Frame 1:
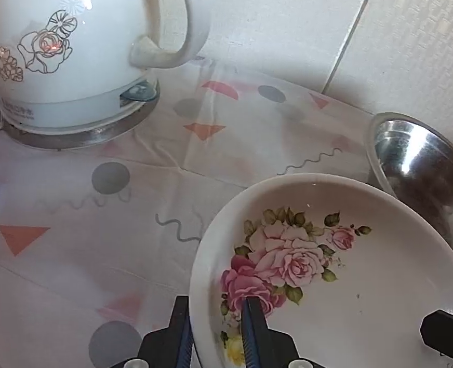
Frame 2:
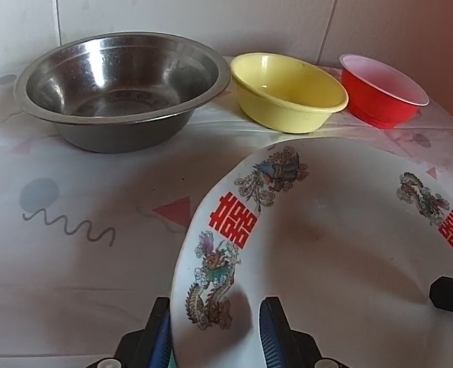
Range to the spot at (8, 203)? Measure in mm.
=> 187 millimetres.
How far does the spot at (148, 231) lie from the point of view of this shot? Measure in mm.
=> 191 millimetres.
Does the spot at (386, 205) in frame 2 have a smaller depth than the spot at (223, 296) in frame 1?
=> No.
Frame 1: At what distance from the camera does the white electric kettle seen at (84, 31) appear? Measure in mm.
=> 170 millimetres.
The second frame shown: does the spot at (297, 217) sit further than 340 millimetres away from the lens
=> No.
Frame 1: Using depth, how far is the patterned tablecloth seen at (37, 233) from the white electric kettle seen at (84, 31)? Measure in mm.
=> 133 millimetres.
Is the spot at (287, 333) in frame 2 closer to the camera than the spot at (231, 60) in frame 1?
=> Yes.
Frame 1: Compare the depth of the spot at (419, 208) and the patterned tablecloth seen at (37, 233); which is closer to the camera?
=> The patterned tablecloth seen at (37, 233).
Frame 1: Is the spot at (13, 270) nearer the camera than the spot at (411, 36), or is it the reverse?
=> The spot at (13, 270).
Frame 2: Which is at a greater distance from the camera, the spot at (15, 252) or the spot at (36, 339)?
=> The spot at (15, 252).
